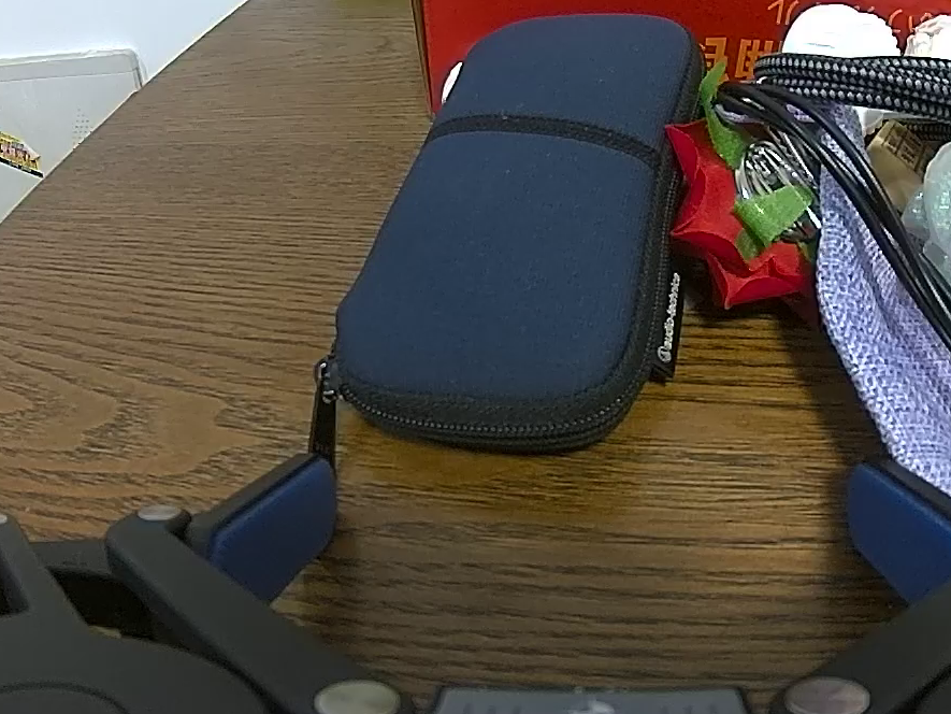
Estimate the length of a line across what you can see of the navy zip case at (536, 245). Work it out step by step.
True size ≈ 6.6 cm
Endpoints: (378, 230), (674, 258)
Size in the image = √((674 - 378)² + (258 - 230)²) = 297 px
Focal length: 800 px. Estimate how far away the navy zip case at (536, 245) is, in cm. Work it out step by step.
Depth = focal length · true size / size in the image = 800 · 6.6 / 297 = 17.8 cm
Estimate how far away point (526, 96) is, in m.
0.201
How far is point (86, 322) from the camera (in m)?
0.194
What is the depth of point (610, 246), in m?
0.167
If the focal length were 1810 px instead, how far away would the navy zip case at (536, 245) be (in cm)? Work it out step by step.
Depth = focal length · true size / size in the image = 1810 · 6.6 / 297 = 40.2 cm
